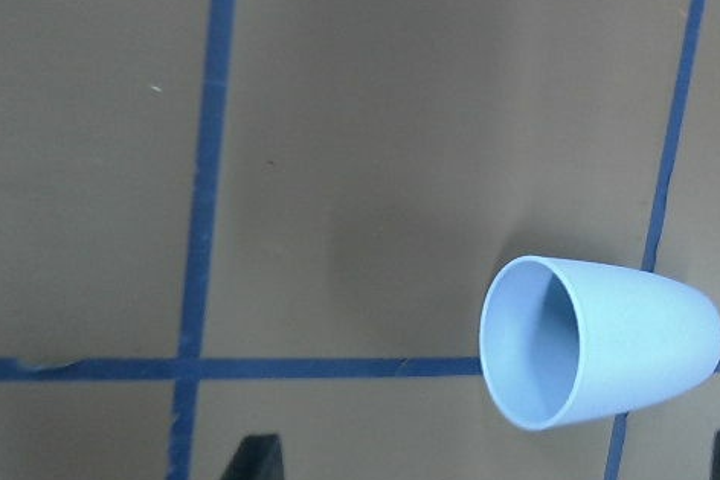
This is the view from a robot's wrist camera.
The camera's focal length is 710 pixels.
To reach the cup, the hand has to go right.
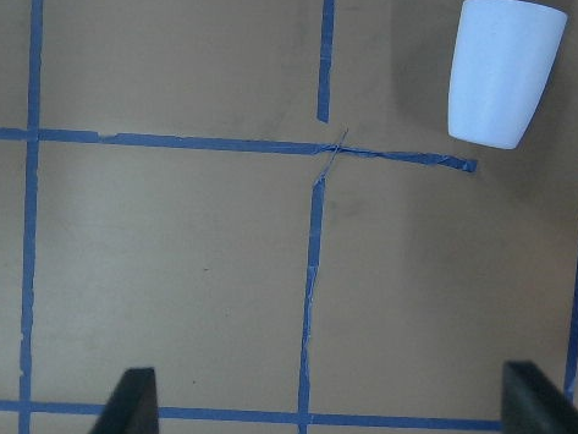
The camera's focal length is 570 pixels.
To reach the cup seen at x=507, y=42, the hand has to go right.
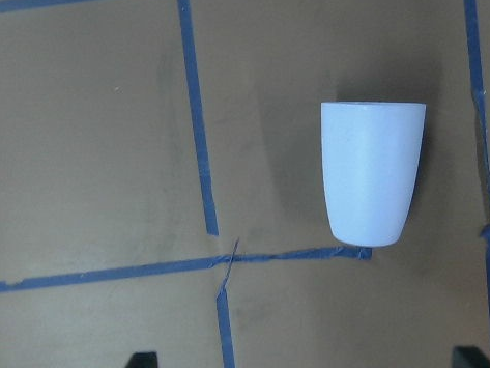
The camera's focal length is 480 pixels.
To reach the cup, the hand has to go right.
